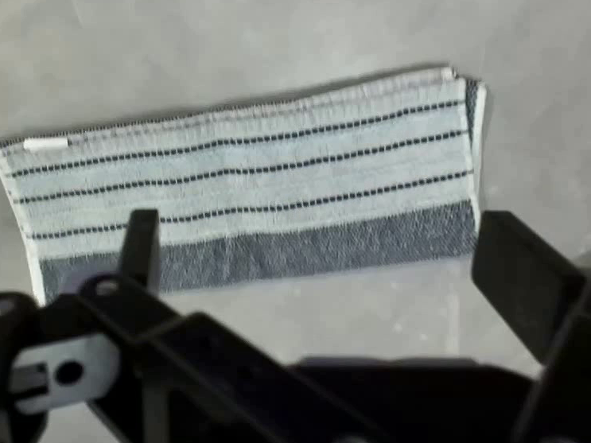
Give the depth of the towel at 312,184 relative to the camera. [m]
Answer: It's about 0.513 m away.
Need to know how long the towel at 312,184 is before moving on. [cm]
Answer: 42.5 cm.
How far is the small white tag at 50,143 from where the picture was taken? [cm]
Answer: Looks like 52.0 cm.
